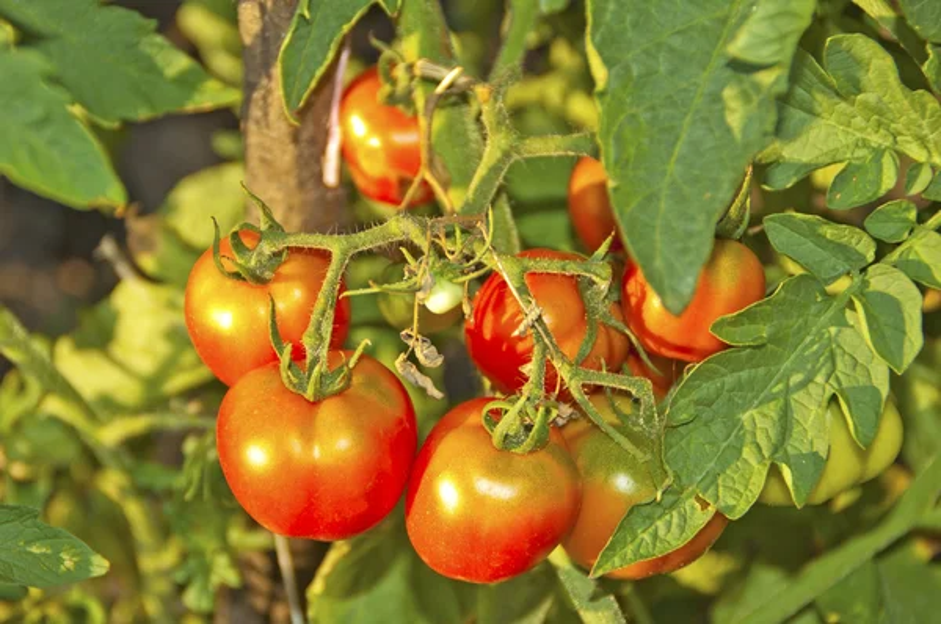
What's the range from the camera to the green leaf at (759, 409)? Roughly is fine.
about 58 centimetres

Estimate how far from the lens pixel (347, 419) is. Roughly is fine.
about 58 centimetres

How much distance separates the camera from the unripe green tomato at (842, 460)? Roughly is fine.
about 62 centimetres

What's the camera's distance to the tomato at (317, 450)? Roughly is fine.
about 58 centimetres

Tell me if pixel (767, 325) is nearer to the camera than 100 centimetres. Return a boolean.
true

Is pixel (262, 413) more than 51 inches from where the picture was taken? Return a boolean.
false

